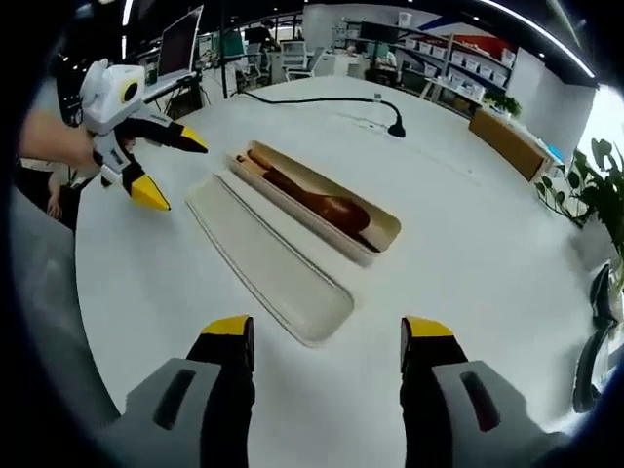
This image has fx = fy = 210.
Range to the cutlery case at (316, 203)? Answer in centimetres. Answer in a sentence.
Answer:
The distance between the lens and the cutlery case at (316, 203) is 19.9 centimetres.
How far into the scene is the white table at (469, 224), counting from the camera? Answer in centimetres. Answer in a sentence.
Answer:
Seen from the camera, the white table at (469, 224) lies at a depth of 22.6 centimetres.
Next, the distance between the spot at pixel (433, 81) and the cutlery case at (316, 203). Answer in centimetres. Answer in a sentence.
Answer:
The spot at pixel (433, 81) and the cutlery case at (316, 203) sit about 310.3 centimetres from each other.
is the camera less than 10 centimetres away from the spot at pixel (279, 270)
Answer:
no
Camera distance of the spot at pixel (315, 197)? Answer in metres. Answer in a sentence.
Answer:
From the viewpoint of this photo, the spot at pixel (315, 197) is 0.205 metres away.
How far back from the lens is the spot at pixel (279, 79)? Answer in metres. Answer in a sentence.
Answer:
The estimated depth of the spot at pixel (279, 79) from the camera is 3.121 metres.
